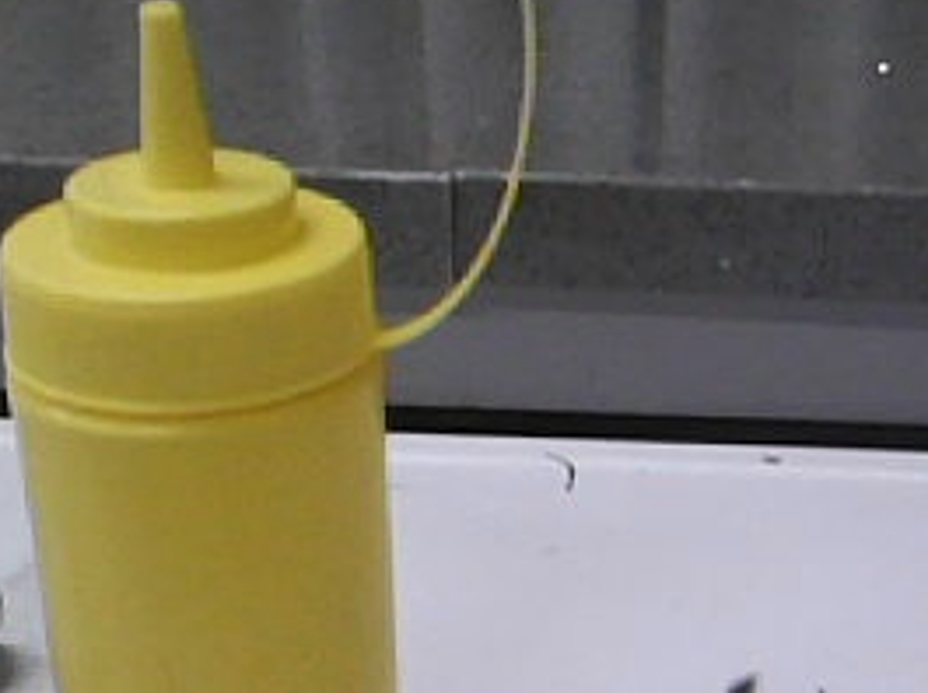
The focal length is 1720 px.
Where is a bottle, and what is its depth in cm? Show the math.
Pixel: (194, 362)
Opposite edges: (41, 560), (388, 516)
Size in pixels = sqrt((388 - 41)^2 + (560 - 516)^2) = 350 px
Real size ≈ 6.0 cm
Depth = focal length * real size / size in pixels = 1720 * 6.0 / 350 = 29.5 cm
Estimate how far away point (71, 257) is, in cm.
28.6
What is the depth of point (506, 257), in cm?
57.4
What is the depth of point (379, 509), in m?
0.32
